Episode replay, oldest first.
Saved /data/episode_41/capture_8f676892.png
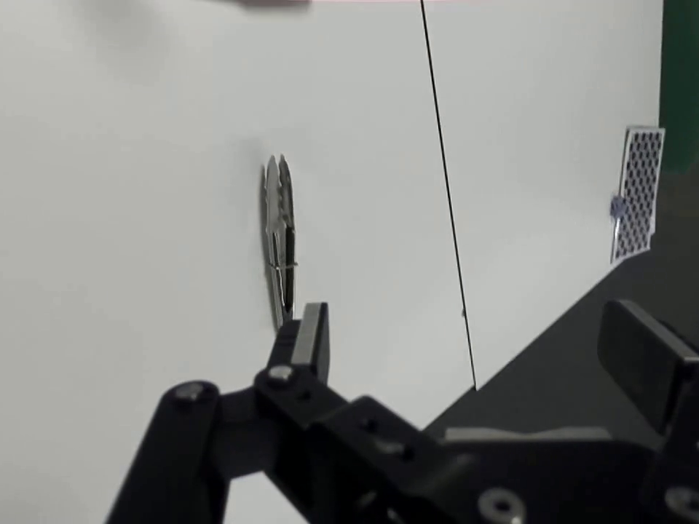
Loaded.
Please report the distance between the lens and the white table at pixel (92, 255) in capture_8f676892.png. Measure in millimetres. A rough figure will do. The estimated depth of the white table at pixel (92, 255) in capture_8f676892.png from the camera is 449 mm.
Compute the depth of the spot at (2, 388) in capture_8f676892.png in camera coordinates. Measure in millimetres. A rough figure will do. The depth of the spot at (2, 388) in capture_8f676892.png is 427 mm.
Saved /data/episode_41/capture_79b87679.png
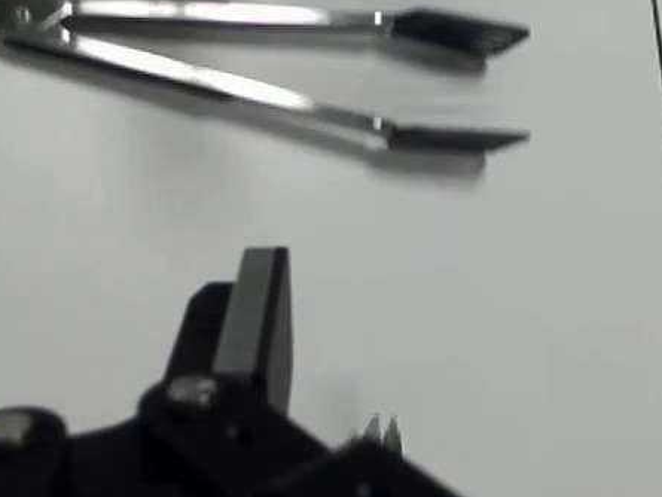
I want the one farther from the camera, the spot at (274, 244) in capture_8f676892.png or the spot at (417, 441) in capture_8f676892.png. Measured from the camera, the farther of the spot at (274, 244) in capture_8f676892.png and the spot at (417, 441) in capture_8f676892.png is the spot at (274, 244) in capture_8f676892.png.
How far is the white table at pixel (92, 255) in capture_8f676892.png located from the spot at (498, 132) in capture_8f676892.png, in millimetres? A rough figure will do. A straight line from the white table at pixel (92, 255) in capture_8f676892.png to the spot at (498, 132) in capture_8f676892.png would be 592 mm long.
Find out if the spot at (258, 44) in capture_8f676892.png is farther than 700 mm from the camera no
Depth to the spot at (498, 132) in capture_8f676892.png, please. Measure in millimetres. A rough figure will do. The spot at (498, 132) in capture_8f676892.png lies at roughly 768 mm from the camera.
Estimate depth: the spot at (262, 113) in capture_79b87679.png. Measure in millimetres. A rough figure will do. From the lens, the spot at (262, 113) in capture_79b87679.png is about 573 mm away.
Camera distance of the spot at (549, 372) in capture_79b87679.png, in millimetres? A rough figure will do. The camera is separated from the spot at (549, 372) in capture_79b87679.png by 645 mm.
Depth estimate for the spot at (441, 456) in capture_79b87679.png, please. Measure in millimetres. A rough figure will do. Relative to the camera, the spot at (441, 456) in capture_79b87679.png sits at a depth of 605 mm.
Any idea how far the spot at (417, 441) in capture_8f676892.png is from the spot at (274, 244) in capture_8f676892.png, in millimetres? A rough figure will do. Between the spot at (417, 441) in capture_8f676892.png and the spot at (274, 244) in capture_8f676892.png, the distance is 468 mm.
